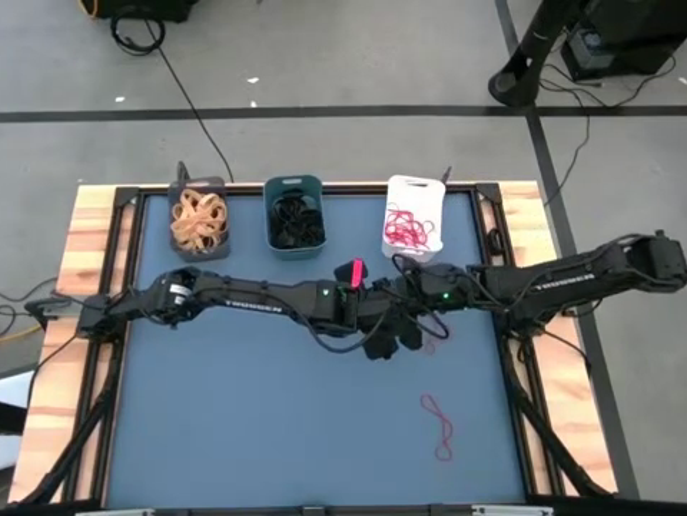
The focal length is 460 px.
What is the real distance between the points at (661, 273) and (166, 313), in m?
0.780
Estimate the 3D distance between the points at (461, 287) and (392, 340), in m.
0.156
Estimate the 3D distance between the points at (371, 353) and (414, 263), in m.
0.213
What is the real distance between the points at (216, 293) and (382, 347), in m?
0.330
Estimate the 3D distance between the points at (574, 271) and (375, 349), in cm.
35.7
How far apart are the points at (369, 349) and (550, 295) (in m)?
0.363
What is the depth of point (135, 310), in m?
0.809
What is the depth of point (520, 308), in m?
0.912
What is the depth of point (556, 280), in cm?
75.2
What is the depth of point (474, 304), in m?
0.807
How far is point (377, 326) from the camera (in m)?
0.723
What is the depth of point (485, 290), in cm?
81.8
